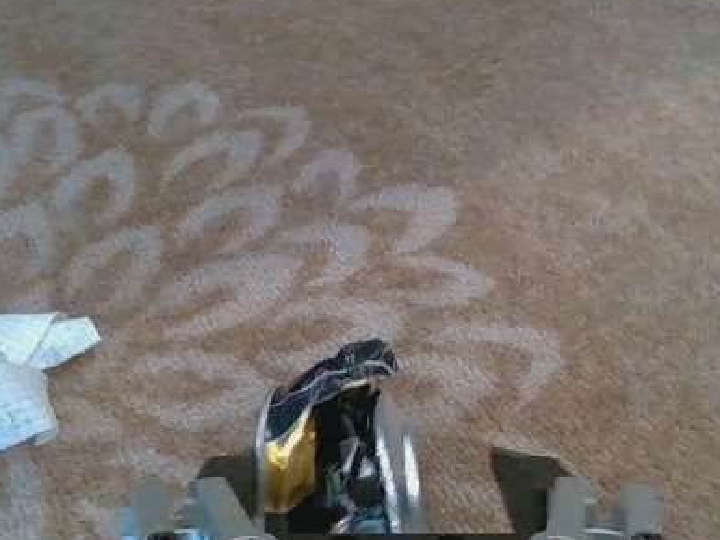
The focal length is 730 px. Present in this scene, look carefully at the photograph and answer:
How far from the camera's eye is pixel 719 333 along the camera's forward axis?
0.313 m

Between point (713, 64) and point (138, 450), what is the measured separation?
42.8cm

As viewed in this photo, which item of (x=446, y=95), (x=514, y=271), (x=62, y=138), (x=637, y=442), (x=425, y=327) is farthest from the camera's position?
(x=446, y=95)

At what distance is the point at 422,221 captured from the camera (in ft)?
1.140

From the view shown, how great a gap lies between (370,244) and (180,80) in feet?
0.545

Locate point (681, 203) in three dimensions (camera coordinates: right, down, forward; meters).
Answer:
(0.163, -0.034, 0.373)

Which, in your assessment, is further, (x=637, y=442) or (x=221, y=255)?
(x=221, y=255)

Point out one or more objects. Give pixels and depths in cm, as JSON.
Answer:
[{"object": "small crumpled dark-and-gold wrapper", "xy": [321, 394], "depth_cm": 20.8}]

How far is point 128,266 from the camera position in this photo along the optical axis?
313 mm

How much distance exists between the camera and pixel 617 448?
0.880 feet

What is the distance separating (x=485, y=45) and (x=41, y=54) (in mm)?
270

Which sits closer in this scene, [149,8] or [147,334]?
[147,334]

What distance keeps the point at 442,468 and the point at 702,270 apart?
170 millimetres

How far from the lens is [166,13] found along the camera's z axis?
46.9cm

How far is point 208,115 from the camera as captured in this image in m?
0.394

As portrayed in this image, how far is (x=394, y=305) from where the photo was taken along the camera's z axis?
30.9 cm

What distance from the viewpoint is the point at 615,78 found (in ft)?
1.492

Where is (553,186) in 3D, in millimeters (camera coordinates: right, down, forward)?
(99, -42, 375)
